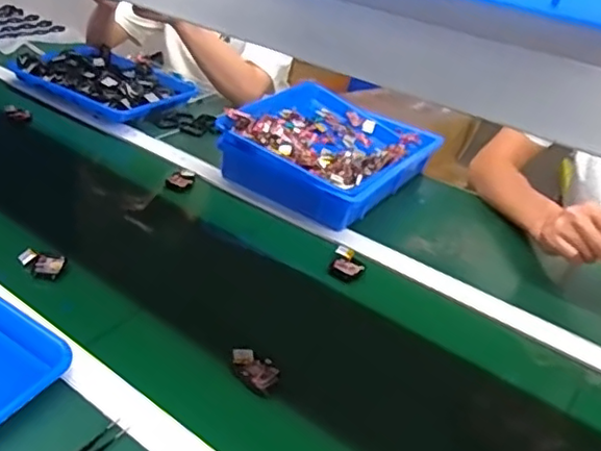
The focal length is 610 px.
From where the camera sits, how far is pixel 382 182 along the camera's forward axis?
945 mm

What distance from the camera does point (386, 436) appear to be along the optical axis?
50.44 inches

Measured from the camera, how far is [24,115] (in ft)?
3.194

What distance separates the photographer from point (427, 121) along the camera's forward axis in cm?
255.7

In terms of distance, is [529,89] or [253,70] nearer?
[529,89]

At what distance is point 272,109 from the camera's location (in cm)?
103.8

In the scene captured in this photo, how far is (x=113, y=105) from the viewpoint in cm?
103.1

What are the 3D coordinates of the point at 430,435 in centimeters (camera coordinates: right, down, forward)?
(23.2, 39.3, 125.3)

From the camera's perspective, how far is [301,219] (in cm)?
91.8

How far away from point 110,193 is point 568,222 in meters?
0.907

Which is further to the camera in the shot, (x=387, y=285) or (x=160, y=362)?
(x=387, y=285)

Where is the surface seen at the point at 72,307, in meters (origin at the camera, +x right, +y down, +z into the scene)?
(-0.262, 0.096, 0.677)

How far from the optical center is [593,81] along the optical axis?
326 mm

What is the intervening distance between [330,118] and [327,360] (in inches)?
20.05

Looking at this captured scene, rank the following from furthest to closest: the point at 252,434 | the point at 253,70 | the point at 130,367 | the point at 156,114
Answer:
the point at 253,70, the point at 156,114, the point at 252,434, the point at 130,367

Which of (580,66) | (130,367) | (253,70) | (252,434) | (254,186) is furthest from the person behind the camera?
(253,70)

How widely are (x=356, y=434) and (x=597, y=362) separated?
602 mm

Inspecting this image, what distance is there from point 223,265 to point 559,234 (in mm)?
668

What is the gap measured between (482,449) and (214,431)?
60.4 cm

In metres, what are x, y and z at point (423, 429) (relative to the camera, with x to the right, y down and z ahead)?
(0.220, 0.384, 1.257)

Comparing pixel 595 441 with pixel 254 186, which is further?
pixel 595 441

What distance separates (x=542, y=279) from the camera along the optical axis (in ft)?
3.183

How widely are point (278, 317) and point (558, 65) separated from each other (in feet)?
3.344
